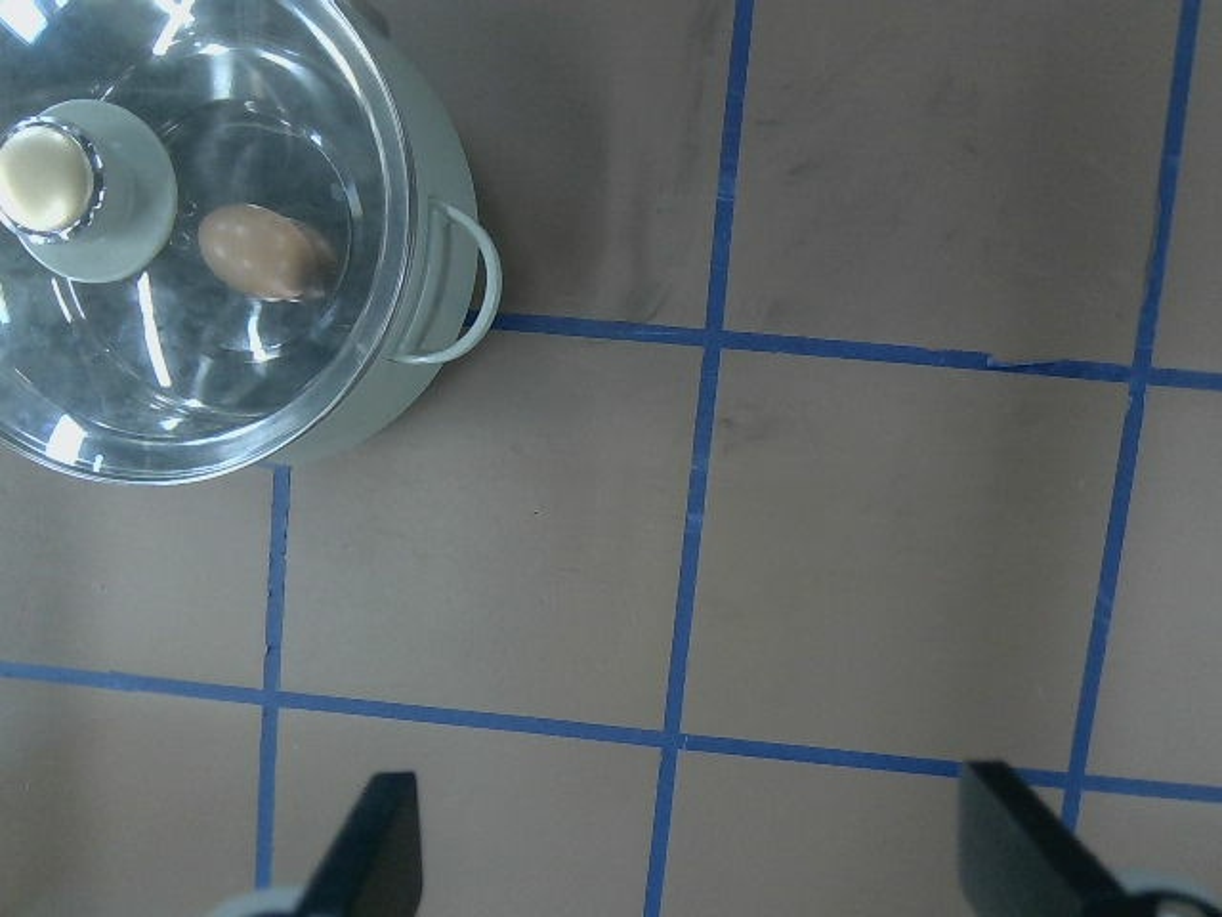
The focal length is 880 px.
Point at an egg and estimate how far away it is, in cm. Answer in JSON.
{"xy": [270, 256], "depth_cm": 41.8}
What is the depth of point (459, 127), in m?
0.492
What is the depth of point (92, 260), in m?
0.332
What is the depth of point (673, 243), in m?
0.493
